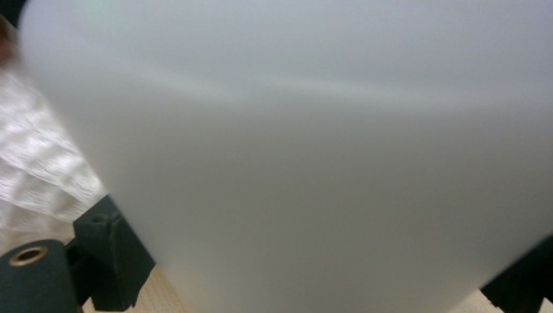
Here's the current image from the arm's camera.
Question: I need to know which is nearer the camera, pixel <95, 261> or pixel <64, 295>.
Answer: Pixel <64, 295>

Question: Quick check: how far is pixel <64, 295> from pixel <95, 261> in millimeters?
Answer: 21 mm

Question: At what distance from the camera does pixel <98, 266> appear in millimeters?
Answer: 89 mm

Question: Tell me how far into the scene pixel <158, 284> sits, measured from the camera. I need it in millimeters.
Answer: 107 mm

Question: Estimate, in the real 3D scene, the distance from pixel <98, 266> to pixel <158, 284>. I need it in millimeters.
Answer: 25 mm

